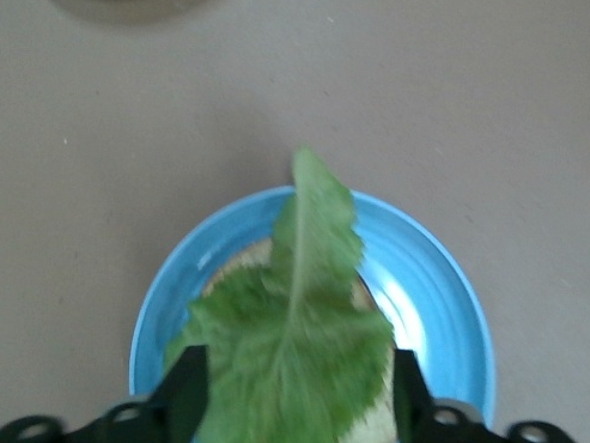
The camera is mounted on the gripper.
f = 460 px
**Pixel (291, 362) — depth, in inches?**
Approximately 9.7 inches

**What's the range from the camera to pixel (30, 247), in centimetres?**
Approximately 32.1 centimetres

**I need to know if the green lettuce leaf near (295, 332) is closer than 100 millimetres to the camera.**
No

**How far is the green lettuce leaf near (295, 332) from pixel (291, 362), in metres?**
Approximately 0.016 metres

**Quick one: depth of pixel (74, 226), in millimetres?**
Approximately 318 millimetres

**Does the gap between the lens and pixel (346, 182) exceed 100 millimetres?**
Yes

